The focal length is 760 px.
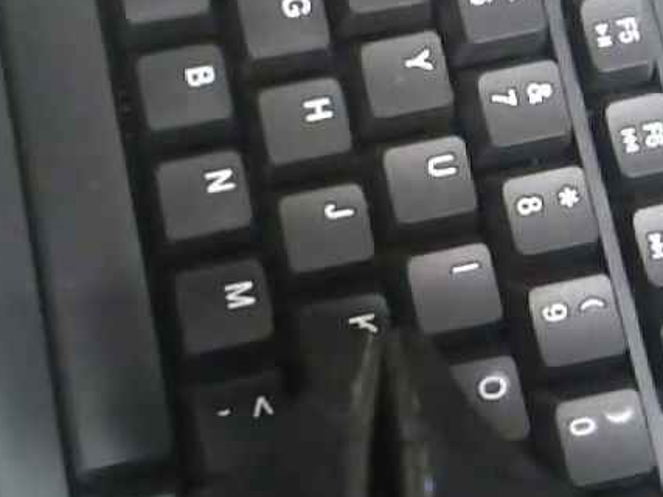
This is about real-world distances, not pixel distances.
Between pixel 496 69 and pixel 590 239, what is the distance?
3.4 cm

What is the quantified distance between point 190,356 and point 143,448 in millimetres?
16

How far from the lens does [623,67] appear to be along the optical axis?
0.430 ft

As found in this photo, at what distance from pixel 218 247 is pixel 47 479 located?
0.046 metres

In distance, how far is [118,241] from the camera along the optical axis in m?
0.131

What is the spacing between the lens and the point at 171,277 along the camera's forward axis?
0.130m

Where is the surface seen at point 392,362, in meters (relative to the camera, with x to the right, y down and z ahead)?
(0.008, 0.015, 0.103)

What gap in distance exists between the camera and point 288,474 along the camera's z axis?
0.076 meters

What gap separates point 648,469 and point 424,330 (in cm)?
4.3

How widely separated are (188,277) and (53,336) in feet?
0.080

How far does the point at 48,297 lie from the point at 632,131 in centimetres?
10.4

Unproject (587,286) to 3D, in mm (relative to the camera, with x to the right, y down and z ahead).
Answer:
(43, 6, 128)

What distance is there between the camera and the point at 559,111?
5.15 inches

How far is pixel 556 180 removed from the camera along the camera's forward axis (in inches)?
5.10

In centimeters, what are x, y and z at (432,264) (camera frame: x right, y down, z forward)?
(1.7, 0.3, 12.9)

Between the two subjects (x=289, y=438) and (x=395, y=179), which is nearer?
(x=289, y=438)

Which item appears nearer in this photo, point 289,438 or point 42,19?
point 289,438

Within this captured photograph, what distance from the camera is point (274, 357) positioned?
12.9 cm

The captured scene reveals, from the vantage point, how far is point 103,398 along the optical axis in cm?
13.0

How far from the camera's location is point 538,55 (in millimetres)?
134

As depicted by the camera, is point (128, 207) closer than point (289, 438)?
No
